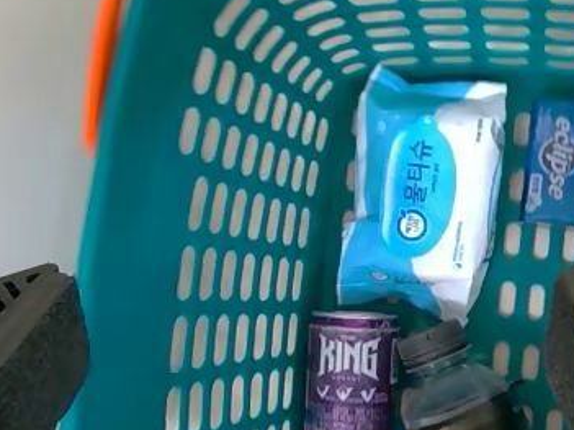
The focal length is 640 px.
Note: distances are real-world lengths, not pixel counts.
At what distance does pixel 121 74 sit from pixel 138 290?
0.09m

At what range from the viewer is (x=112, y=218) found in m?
0.26

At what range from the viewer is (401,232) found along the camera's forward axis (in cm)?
37.0

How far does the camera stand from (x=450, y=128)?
0.36 metres

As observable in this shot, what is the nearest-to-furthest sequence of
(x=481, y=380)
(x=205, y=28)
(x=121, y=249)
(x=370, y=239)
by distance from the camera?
(x=121, y=249)
(x=205, y=28)
(x=481, y=380)
(x=370, y=239)

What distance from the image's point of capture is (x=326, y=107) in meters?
0.42

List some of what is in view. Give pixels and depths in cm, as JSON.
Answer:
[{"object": "wipes pack", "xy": [424, 192], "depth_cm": 36.9}, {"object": "small blue box", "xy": [558, 162], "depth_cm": 36.7}]

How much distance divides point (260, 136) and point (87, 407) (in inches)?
6.64

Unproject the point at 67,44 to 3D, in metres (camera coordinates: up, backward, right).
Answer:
(0.106, -0.419, -0.136)

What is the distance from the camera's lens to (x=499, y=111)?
0.37 m

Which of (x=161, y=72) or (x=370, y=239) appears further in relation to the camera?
(x=370, y=239)

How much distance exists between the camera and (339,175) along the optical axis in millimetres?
433

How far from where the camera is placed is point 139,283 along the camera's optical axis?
0.920ft

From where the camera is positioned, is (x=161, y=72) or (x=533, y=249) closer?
(x=161, y=72)

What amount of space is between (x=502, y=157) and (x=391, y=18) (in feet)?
0.34

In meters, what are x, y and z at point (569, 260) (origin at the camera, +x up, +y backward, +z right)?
(-0.028, -0.379, 0.176)

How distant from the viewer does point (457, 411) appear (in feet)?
1.08

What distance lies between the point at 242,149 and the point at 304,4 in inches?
3.30
